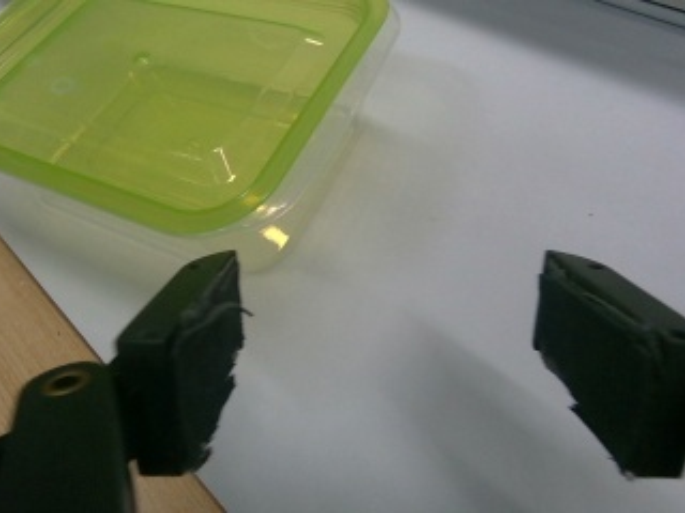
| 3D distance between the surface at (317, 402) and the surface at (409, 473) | 3.3 cm |
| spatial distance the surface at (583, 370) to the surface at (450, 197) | 9.6 cm |
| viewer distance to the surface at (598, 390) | 7.7 cm |
